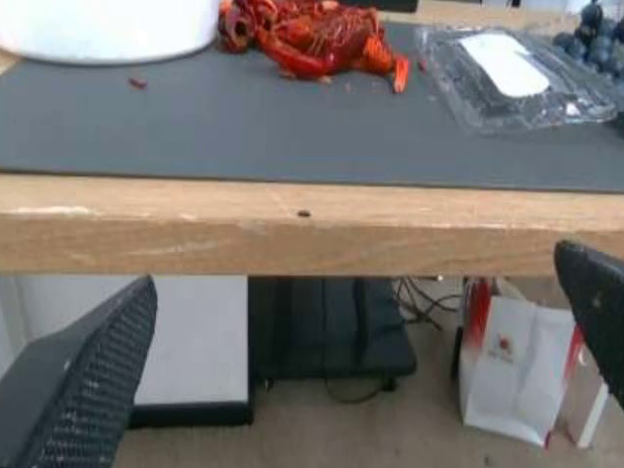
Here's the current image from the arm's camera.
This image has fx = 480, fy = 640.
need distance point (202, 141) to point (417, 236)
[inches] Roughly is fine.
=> 5
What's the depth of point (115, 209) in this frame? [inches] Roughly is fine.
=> 8
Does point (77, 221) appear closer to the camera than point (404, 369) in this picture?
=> Yes.
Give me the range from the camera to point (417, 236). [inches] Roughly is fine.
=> 9
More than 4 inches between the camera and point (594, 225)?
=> Yes.
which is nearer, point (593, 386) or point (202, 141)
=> point (202, 141)
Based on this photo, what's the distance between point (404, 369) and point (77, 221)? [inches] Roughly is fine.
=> 43
